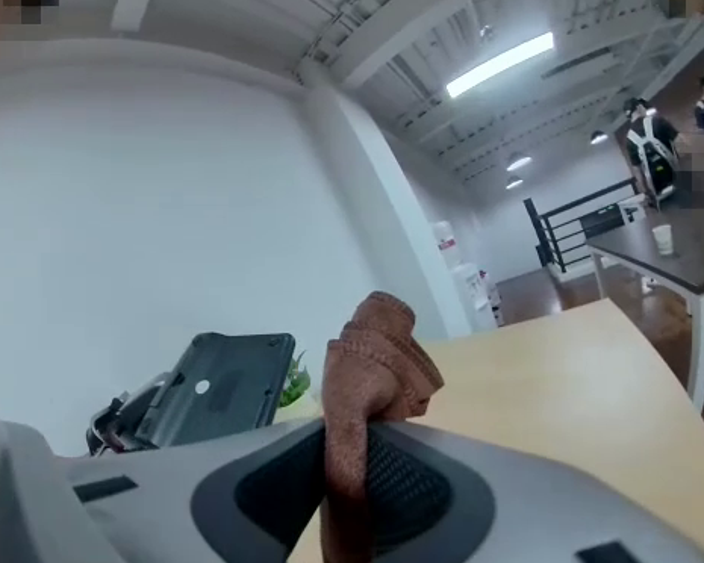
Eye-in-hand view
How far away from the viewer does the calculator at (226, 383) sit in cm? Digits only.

15.9

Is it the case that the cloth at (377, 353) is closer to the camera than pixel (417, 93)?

Yes.

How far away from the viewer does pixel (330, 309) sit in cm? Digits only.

107.1

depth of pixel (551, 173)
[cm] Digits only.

356.1

